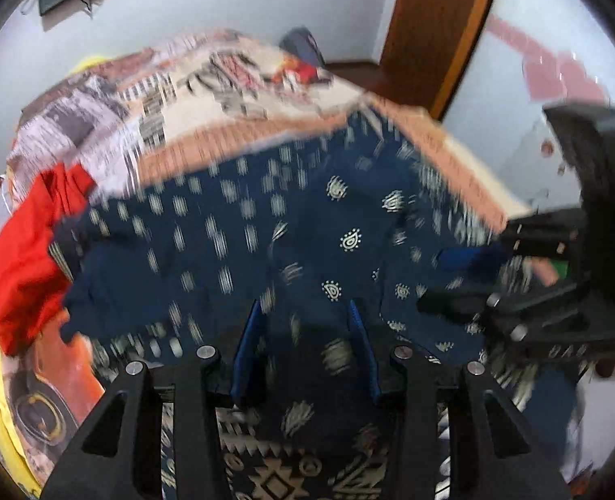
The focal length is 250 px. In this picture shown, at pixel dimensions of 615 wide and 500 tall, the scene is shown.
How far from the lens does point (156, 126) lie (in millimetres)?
265

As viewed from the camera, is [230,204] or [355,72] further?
[355,72]

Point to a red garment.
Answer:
(33, 249)

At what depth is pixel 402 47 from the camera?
1.351 m

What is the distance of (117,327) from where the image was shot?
146 millimetres

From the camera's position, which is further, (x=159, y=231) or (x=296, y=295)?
(x=159, y=231)

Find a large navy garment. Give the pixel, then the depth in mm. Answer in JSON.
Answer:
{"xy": [240, 249], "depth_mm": 173}

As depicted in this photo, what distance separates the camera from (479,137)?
2.717ft

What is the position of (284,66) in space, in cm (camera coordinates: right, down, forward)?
(-5.2, -41.3, 44.9)

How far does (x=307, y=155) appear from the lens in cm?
22.9

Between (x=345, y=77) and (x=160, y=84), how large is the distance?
1577 millimetres

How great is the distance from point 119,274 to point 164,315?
6.2 centimetres

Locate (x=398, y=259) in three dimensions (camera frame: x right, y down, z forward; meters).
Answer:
(0.065, 0.007, 0.169)

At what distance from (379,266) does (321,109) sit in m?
0.298

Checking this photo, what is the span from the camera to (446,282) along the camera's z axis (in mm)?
163

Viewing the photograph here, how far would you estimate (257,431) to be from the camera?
10.7 centimetres

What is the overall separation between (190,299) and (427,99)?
202.2 cm

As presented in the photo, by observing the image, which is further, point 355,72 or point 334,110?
point 355,72

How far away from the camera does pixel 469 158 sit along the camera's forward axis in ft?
1.026
